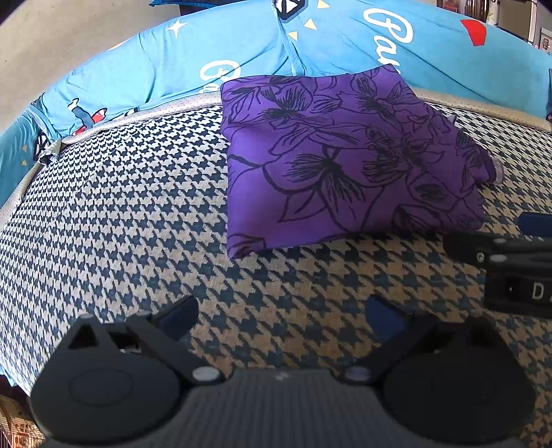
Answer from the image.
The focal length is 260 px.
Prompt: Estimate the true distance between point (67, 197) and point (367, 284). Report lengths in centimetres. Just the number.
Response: 46.9

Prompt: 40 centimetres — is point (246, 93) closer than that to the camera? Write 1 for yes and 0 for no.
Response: 1

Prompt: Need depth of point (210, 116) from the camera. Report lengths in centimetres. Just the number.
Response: 36.2

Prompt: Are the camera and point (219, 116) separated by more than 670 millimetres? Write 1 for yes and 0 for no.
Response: 0

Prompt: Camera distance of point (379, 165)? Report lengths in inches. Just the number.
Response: 7.6

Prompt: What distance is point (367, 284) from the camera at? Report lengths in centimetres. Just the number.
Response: 19.2

